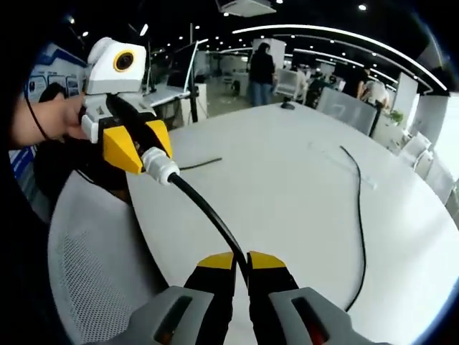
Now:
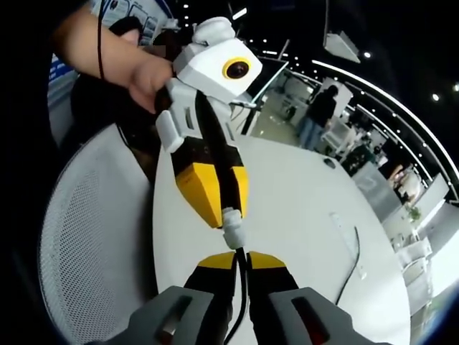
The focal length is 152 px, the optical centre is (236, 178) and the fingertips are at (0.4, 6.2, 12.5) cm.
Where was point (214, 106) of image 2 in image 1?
[124, 97]
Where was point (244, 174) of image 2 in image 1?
[161, 123]
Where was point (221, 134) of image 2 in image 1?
[133, 109]
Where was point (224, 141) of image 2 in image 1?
[136, 112]
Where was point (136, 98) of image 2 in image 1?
[75, 135]
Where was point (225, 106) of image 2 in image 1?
[135, 93]
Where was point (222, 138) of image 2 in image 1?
[134, 111]
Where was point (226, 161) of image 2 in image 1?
[139, 121]
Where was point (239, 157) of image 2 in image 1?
[153, 116]
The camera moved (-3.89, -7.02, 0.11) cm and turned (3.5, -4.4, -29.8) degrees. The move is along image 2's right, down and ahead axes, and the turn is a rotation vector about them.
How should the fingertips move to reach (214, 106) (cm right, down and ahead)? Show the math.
Match in image 1: (124, 97)
Lens distortion: too large to triangulate
Depth by eye ~ 14.6 cm
Right of the camera ~ -2.3 cm
Down from the camera ~ -7.6 cm
Offset = (right, down, depth) - fingertips = (-2.3, -7.6, 14.6) - (0.4, 6.2, 12.5) = (-2.7, -13.8, 2.1) cm
Is that point where the fingertips would close? no
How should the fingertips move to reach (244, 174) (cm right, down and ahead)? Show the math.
Match in image 1: (161, 123)
Lens distortion: too large to triangulate
Depth by eye ~ 13.9 cm
Right of the camera = (x - centre x) * depth / focal length = (244 - 236) * 13.9 / 152 = 0.7 cm
Down from the camera = (y - centre y) * depth / focal length = (174 - 178) * 13.9 / 152 = -0.4 cm
Offset = (right, down, depth) - fingertips = (0.7, -0.4, 13.9) - (0.4, 6.2, 12.5) = (0.3, -6.6, 1.4) cm
Is that point where the fingertips would close? no
